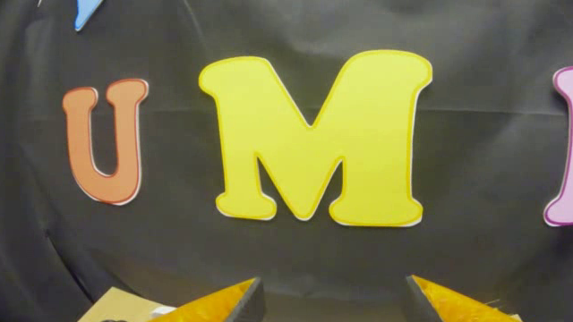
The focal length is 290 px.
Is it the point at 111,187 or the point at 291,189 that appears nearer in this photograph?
the point at 291,189

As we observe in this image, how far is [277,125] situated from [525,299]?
627 millimetres

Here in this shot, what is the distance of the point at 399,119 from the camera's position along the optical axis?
0.361 meters

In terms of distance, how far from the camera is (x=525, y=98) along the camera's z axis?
0.291 metres

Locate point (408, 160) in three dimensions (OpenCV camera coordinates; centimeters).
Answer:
(16.8, -0.1, 36.9)

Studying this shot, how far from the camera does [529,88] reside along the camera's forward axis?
286 millimetres

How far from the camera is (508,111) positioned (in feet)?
1.004

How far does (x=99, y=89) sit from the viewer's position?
20.06 inches

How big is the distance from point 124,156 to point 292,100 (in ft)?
1.213

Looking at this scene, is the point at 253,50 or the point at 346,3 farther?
the point at 253,50

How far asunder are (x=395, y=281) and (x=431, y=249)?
0.091 meters

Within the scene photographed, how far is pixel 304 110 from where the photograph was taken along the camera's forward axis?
399 millimetres

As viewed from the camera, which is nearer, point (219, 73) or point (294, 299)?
point (219, 73)

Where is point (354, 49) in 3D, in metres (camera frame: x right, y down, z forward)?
(0.090, -0.177, 0.360)

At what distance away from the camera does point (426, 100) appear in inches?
13.58

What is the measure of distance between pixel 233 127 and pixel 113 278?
0.637 metres

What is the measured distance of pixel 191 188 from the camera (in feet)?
1.585

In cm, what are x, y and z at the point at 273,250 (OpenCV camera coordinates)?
(-2.6, 17.3, 46.6)

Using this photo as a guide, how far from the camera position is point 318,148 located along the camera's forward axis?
40.3 centimetres

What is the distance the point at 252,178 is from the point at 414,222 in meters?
0.260

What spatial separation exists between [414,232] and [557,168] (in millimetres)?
261
